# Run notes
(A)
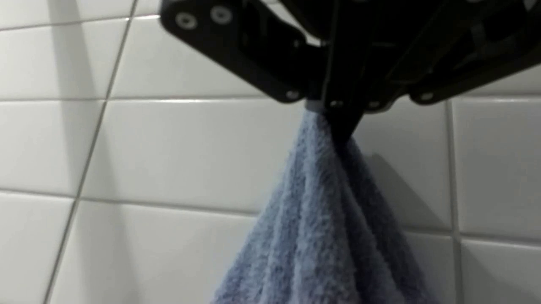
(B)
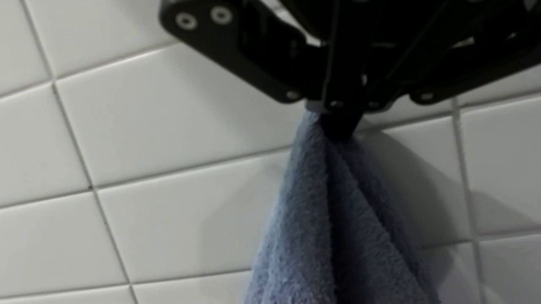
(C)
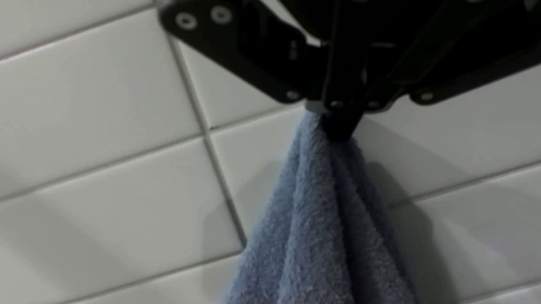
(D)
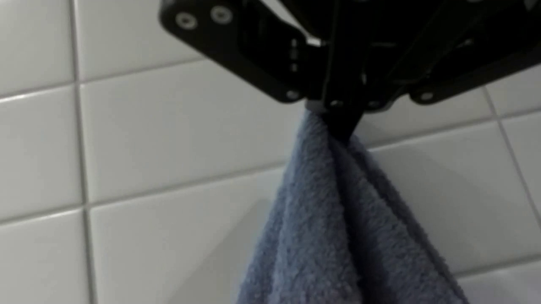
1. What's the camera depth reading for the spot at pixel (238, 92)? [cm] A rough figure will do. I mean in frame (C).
15 centimetres
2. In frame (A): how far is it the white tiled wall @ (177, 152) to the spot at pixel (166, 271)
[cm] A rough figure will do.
7 centimetres
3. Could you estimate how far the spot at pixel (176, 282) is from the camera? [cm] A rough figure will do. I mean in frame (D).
17 centimetres
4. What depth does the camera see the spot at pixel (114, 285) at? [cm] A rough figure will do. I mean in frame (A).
20 centimetres
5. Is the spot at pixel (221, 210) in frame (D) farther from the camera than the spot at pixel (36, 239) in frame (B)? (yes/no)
No
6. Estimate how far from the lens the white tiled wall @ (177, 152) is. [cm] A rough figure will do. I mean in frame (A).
20 centimetres
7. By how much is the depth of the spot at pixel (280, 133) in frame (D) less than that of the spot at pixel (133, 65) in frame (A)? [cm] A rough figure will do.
5 centimetres
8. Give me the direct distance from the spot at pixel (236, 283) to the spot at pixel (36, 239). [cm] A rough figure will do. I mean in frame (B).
14 centimetres
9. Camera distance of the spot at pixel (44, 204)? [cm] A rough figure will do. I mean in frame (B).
20 centimetres
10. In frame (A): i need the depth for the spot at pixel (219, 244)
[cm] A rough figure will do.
18 centimetres
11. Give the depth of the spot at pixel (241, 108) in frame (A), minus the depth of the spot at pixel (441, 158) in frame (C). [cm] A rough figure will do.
4 centimetres
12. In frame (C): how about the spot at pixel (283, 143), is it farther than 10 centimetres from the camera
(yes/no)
Yes
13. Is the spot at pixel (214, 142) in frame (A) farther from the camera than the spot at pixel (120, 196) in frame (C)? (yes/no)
Yes
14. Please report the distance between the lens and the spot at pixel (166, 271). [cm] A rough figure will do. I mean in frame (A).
19 centimetres
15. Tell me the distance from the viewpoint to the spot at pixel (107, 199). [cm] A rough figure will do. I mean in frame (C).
17 centimetres
